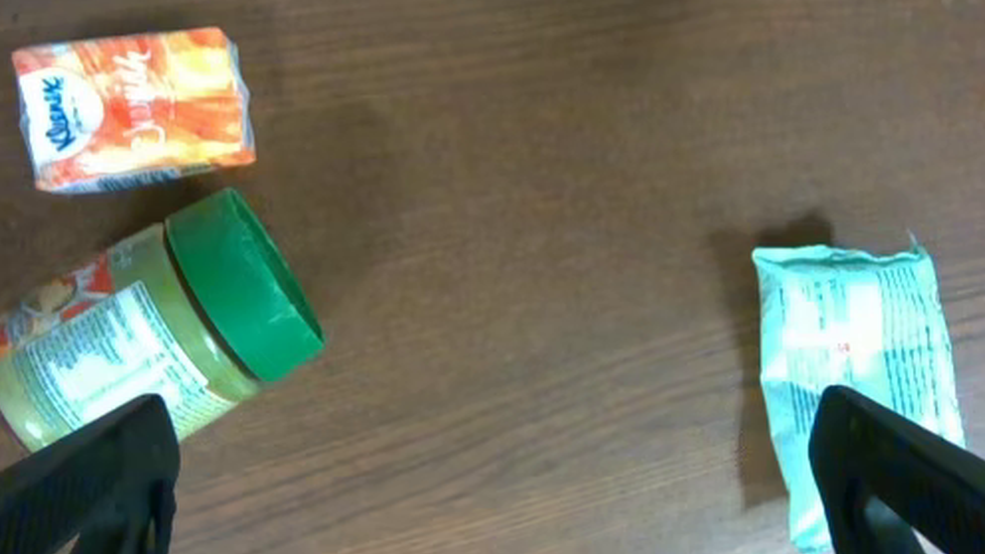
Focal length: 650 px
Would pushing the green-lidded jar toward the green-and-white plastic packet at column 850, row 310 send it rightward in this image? yes
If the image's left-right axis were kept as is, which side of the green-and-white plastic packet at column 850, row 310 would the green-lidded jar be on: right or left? left
